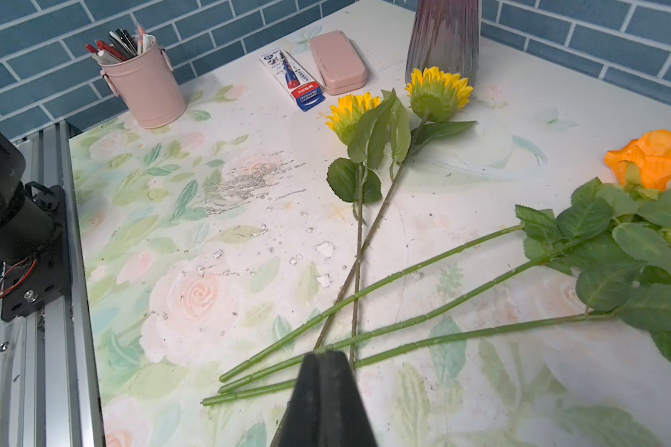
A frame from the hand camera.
How far from the tips of my gripper is the green stem at (x=383, y=282), in cm? Around 24.0 cm to the green stem at (x=383, y=282).
Along the viewing direction, how far away is the orange rose, in cm? I'd estimate 32.1 cm.
Is the orange rose on the left or right of the gripper as seen in the photo? My answer: right.
